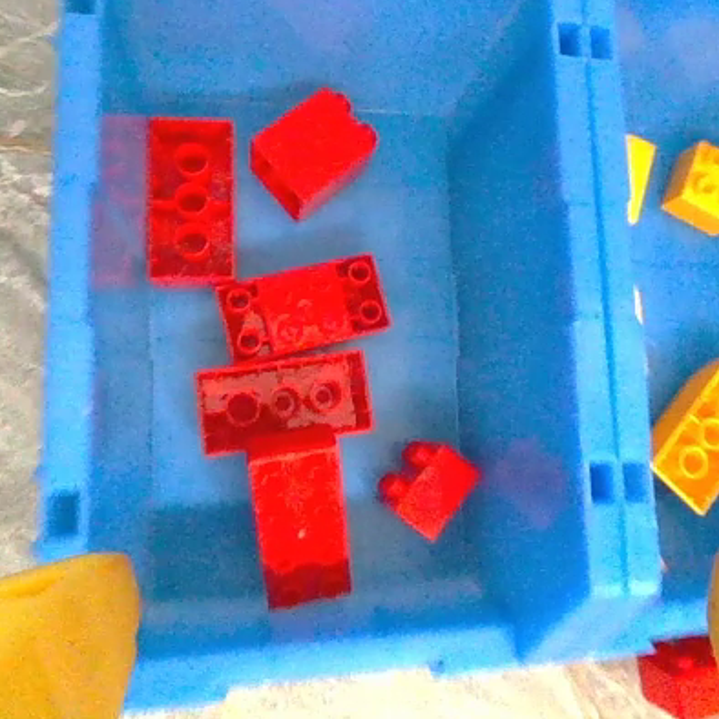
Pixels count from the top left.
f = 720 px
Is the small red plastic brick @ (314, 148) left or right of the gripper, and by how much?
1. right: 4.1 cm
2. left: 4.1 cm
2
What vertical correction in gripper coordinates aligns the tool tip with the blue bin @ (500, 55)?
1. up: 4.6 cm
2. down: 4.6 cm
1
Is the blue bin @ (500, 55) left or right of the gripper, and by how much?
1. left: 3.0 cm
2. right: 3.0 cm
2
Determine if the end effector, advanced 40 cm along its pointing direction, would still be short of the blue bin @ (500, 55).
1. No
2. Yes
1
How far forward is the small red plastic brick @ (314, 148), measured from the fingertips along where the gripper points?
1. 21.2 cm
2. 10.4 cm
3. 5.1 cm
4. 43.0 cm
1
